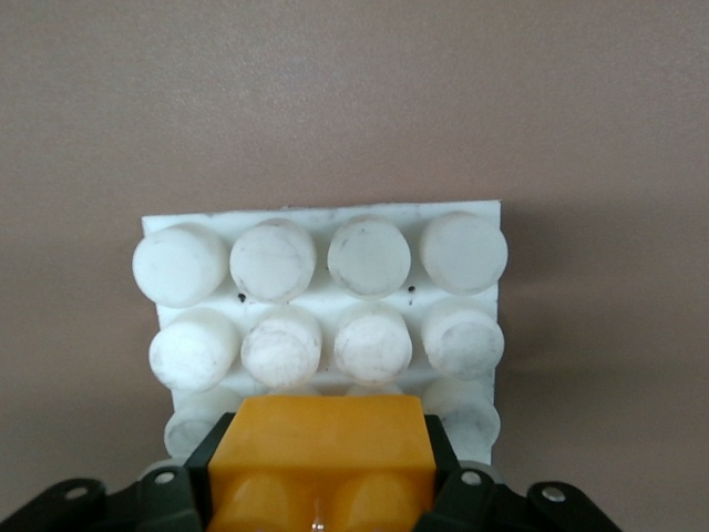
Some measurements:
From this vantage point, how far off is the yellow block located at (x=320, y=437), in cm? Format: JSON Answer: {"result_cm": 11.8}
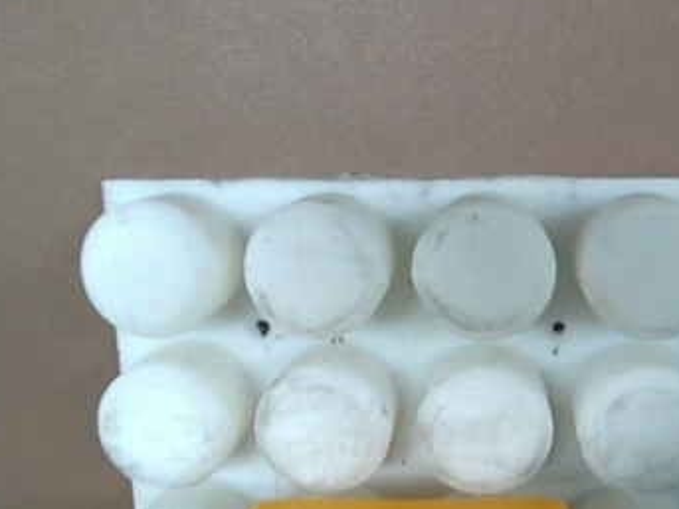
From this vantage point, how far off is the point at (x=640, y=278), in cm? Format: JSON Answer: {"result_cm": 12.7}
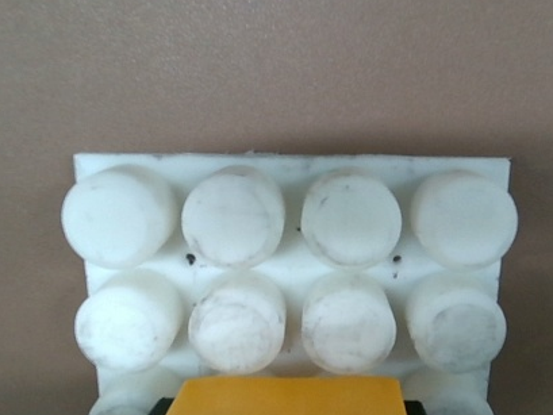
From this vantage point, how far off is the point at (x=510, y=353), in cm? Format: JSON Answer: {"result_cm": 16.7}
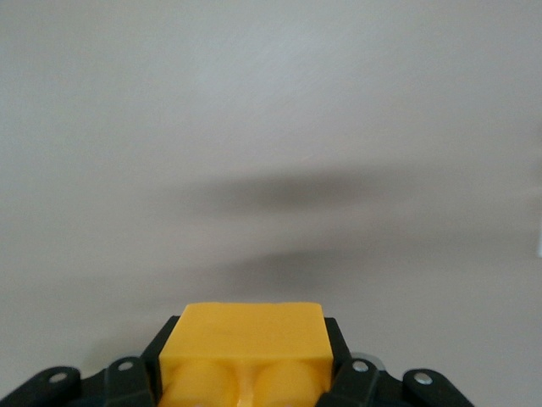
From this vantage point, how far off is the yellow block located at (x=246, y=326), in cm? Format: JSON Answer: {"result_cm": 12.7}
